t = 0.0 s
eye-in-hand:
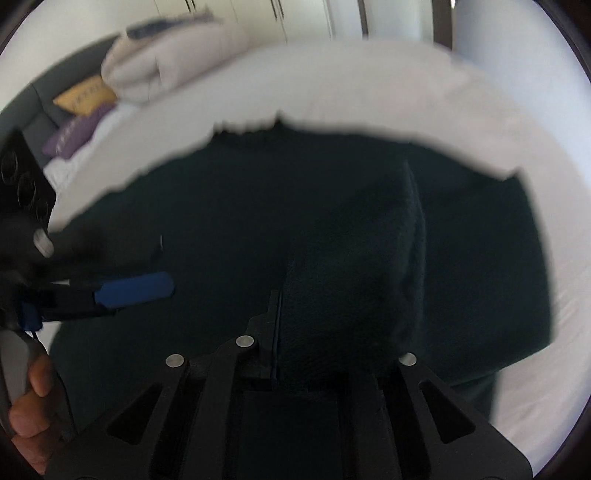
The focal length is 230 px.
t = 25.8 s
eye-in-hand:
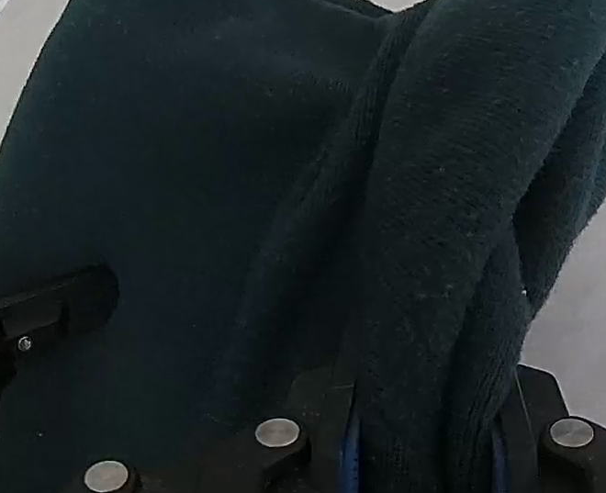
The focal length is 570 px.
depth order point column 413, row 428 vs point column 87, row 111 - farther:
point column 87, row 111
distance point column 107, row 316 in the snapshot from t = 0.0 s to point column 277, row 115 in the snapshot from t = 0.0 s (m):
0.476
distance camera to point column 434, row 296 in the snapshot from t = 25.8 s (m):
0.089
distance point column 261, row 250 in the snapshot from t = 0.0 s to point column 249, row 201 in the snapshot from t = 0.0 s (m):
0.077
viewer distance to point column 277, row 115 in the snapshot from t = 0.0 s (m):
0.427
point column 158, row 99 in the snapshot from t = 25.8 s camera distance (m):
0.172
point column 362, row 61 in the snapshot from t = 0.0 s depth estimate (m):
0.661
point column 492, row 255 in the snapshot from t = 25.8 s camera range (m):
0.092
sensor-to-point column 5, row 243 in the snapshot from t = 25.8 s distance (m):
0.158
